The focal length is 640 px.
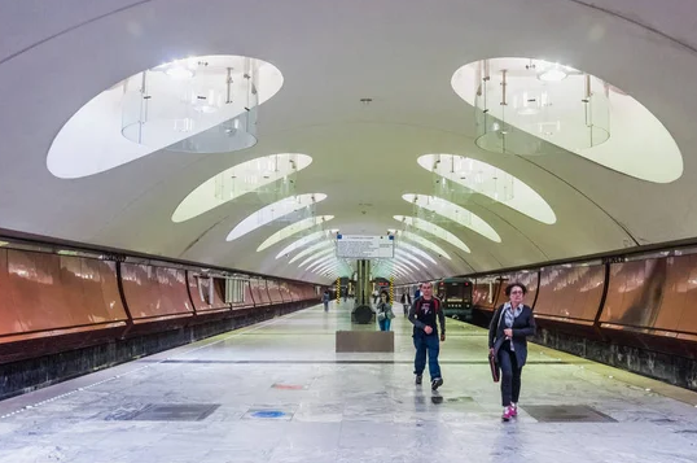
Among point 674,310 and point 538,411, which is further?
point 674,310

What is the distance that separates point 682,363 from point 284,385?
6704mm

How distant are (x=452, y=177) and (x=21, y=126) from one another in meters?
10.0

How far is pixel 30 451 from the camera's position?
6.03 m

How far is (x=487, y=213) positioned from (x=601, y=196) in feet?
25.0

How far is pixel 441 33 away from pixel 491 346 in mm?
3932

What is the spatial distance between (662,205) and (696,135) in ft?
9.23

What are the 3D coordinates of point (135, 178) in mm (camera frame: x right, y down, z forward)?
(-4027, -1003, 12144)

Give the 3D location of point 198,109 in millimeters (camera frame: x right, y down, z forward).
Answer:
(-2149, -1750, 9232)

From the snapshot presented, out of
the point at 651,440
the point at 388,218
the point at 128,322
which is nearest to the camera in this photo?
the point at 651,440

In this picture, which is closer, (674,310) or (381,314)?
(674,310)

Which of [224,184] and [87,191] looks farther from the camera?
[224,184]

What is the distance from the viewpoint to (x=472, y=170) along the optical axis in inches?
599

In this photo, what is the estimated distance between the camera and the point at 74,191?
35.4 feet

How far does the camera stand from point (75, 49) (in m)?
7.04

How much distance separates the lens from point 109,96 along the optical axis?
34.7 ft

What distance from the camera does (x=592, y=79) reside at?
9075 mm

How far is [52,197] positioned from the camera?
10384 millimetres

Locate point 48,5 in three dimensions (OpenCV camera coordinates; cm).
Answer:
(-275, -207, 594)

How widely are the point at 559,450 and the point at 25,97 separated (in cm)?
698

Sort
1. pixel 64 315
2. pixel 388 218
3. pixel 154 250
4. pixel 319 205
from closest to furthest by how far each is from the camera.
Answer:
pixel 64 315, pixel 154 250, pixel 319 205, pixel 388 218

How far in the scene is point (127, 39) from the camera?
732 centimetres

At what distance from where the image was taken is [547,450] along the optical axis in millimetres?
6044
